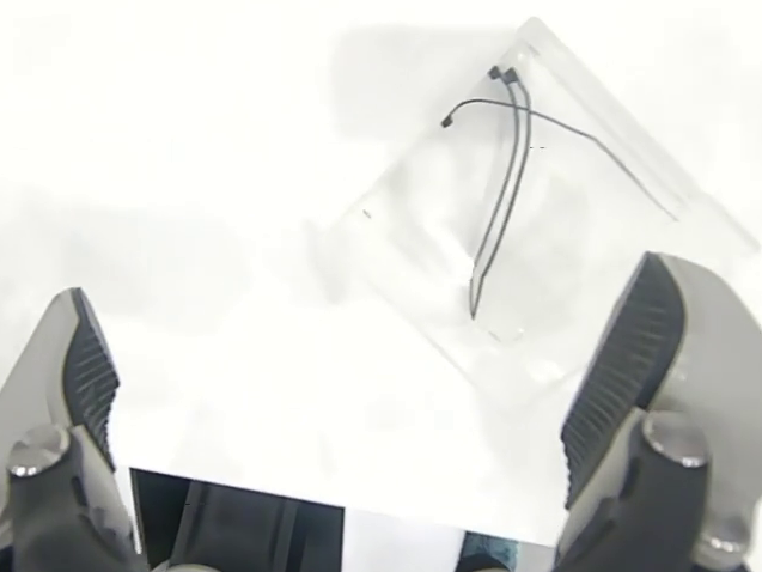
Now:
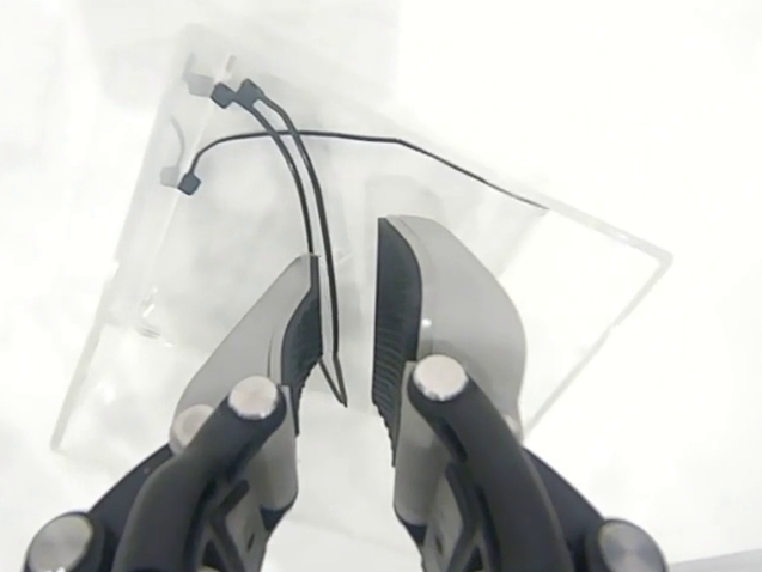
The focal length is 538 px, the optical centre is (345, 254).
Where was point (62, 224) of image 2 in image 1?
[348, 126]
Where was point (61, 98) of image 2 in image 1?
[386, 47]
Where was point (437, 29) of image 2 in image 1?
[646, 67]
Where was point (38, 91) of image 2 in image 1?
[375, 39]
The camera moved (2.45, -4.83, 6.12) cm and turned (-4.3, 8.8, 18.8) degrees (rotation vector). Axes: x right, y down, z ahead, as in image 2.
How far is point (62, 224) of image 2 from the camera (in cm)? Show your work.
In image 1: (348, 126)
Lens distortion: small
Without the rotation = (348, 126) rotated by (4.3, -8.8, -18.8) degrees = (215, 100)
Shift in x = 215 - 62 = 153 px
Pixels from centre = 215 - 345 = -130 px
Depth = (focal length * move right - pixels from centre * move ahead) / shift = (538 * 2.45 - (-130) * 6.12) / 153 = (1318.1 - (-795.6)) / 153 = 2113.7 / 153 = 13.8 cm
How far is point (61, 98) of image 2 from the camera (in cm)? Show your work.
In image 1: (386, 47)
Lens distortion: small
Without the rotation = (386, 47) rotated by (4.3, -8.8, -18.8) degrees = (226, 9)
Shift in x = 226 - 61 = 165 px
Pixels from centre = 226 - 345 = -119 px
Depth = (focal length * move right - pixels from centre * move ahead) / shift = (538 * 2.45 - (-119) * 6.12) / 165 = (1318.1 - (-728.28)) / 165 = 2046.38 / 165 = 12.4 cm
